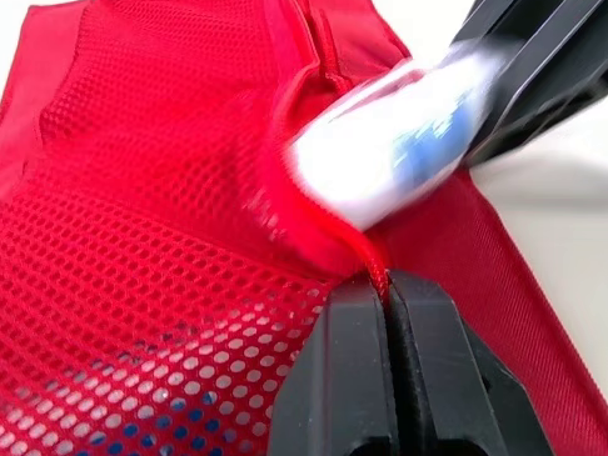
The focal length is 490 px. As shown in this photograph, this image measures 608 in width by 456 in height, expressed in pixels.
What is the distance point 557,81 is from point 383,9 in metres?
0.14

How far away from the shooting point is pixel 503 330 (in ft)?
0.36

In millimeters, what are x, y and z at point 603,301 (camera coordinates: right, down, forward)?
(70, 17, 109)

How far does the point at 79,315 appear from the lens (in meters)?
0.12

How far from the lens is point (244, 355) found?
102 millimetres

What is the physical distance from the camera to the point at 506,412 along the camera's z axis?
2.27 inches

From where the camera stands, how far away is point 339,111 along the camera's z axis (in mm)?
117

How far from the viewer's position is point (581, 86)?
3.88 inches

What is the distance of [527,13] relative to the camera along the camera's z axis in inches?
4.66

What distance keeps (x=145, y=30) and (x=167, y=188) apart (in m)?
0.10

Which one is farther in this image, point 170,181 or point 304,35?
point 304,35

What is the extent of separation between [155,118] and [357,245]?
0.10 m

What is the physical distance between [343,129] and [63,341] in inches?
3.17

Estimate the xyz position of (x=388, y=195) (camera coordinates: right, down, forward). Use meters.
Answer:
(0.018, -0.007, 0.105)

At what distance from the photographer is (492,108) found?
11.0 cm

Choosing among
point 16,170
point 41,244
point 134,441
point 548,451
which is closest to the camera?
point 548,451

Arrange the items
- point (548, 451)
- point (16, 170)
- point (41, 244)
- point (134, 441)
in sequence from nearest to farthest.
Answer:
point (548, 451) < point (134, 441) < point (41, 244) < point (16, 170)

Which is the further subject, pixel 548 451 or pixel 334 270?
pixel 334 270

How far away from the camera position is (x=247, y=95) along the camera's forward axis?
0.16 meters

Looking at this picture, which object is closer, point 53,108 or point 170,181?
point 170,181

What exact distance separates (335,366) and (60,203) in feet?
0.37

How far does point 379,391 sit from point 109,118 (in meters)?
0.15

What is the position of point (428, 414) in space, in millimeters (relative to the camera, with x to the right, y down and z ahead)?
(15, 23, 58)
